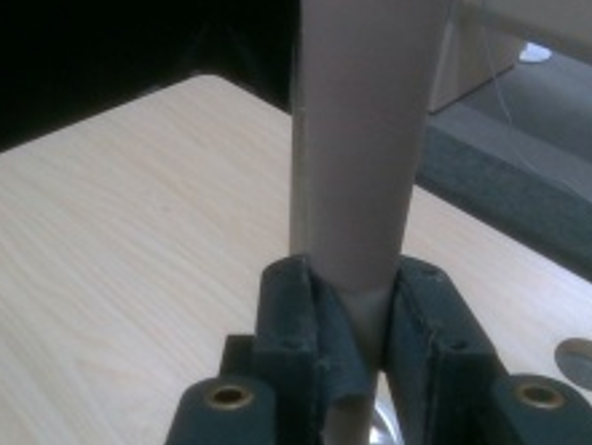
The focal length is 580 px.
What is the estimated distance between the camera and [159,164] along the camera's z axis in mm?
572

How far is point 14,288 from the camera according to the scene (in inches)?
17.62

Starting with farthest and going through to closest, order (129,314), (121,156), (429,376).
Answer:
(121,156)
(129,314)
(429,376)

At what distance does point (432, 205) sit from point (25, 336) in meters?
0.366

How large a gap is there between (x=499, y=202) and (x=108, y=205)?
1.317 m

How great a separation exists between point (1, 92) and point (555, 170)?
1.472m

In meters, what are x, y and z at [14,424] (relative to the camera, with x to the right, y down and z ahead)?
(-0.181, 0.130, 0.365)

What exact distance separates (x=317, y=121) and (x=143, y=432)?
1.122 feet

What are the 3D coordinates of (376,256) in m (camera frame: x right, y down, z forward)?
(0.012, 0.005, 0.087)

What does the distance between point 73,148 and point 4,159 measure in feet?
0.214

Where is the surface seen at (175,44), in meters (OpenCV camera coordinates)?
(-0.255, -0.376, 1.260)

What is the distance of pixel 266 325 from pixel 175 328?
14.39 inches

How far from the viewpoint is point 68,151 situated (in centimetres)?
58.0

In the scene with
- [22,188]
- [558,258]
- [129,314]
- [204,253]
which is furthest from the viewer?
[558,258]

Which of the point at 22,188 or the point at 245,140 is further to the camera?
the point at 245,140

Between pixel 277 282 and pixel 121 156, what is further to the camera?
pixel 121 156

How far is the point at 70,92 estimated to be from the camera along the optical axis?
43.41 inches

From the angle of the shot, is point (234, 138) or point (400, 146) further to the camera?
point (234, 138)

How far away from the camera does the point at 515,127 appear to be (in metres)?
1.893

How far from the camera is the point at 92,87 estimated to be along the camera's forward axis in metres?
1.137

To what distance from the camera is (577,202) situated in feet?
5.364

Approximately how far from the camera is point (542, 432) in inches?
2.45

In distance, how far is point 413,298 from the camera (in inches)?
3.42
